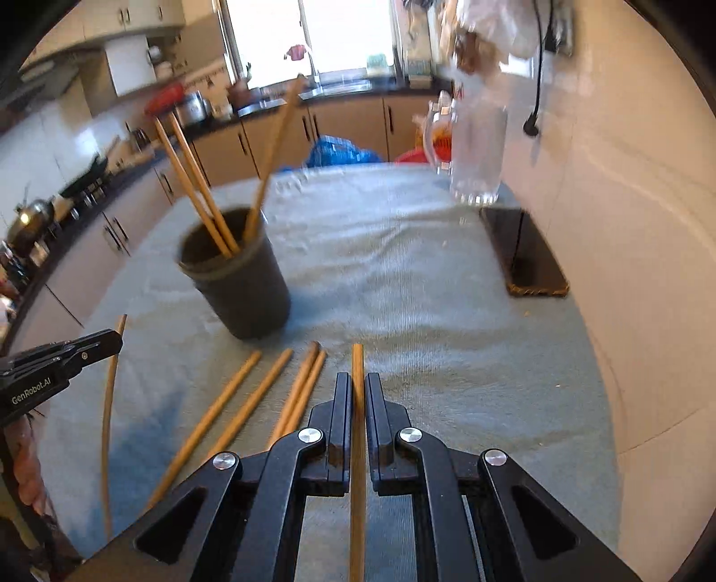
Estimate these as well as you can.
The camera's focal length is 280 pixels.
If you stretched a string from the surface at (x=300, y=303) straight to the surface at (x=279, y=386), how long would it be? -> 0.090 m
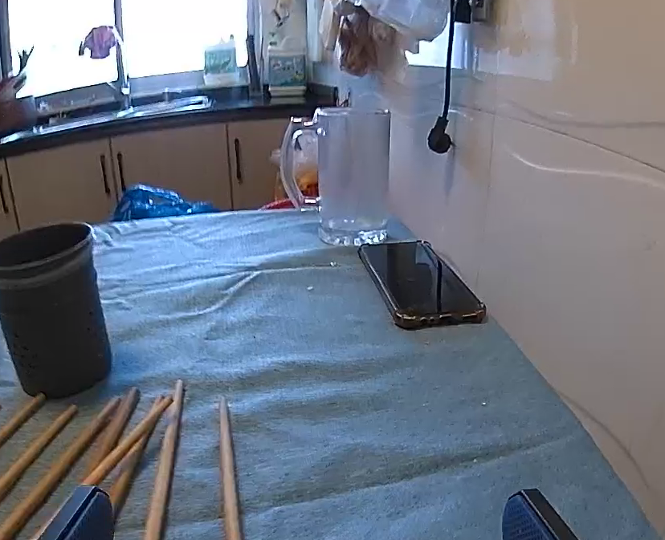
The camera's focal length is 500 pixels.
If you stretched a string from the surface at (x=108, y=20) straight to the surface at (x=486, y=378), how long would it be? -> 2.128 m
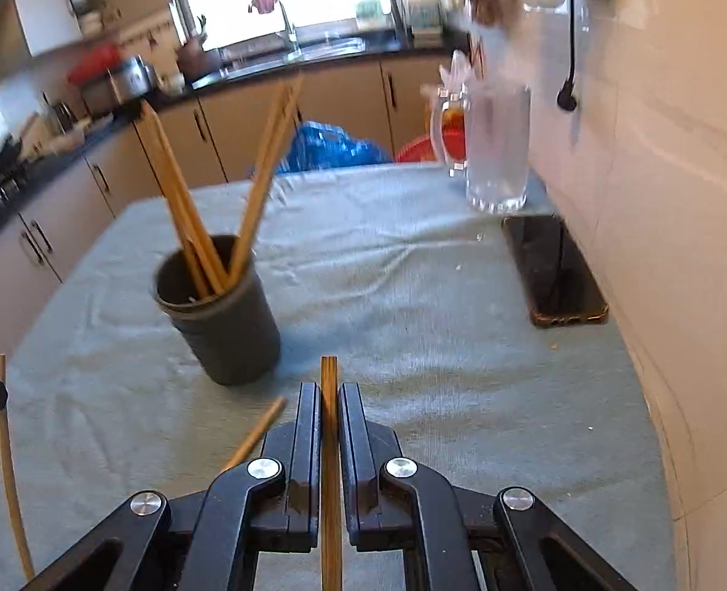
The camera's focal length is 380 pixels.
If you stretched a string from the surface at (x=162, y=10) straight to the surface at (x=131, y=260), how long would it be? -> 1.846 m
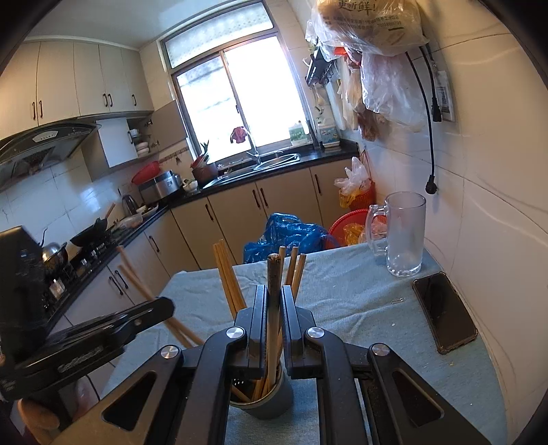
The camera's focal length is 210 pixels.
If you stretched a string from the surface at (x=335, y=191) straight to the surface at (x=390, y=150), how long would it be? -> 0.623 m
